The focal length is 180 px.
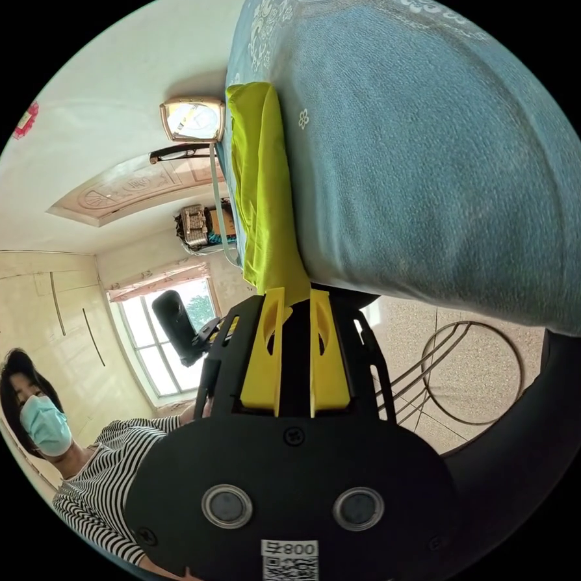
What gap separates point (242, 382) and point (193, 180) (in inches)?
113.96

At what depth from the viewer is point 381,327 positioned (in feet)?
3.387

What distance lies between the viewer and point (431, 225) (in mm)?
76

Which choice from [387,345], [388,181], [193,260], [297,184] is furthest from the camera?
[193,260]

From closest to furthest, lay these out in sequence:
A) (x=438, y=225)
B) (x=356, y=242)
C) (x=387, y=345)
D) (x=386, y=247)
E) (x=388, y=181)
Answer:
(x=438, y=225)
(x=388, y=181)
(x=386, y=247)
(x=356, y=242)
(x=387, y=345)

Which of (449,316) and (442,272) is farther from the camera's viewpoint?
(449,316)

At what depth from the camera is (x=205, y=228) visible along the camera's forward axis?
271.7 centimetres

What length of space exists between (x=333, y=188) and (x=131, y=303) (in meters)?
5.218

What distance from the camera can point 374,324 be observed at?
3.590 ft

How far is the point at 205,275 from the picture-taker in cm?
367.3

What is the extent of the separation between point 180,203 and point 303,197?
3.105 meters

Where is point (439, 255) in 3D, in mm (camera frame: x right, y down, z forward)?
(82, -20, 79)

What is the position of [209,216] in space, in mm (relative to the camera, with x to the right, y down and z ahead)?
(-1407, -1280, 2842)

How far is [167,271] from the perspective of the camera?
336.6cm

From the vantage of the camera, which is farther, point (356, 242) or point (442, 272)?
point (356, 242)

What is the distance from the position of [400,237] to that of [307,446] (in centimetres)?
11.7

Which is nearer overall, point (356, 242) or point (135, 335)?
point (356, 242)

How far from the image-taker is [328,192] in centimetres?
15.5

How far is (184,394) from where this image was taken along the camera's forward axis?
4.164 metres

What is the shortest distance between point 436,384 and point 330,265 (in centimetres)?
101.4

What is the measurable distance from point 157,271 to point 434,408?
4652 mm

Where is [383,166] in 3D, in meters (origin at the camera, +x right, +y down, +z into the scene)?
(0.059, -0.080, 0.092)

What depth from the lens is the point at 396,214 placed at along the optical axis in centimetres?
9.6
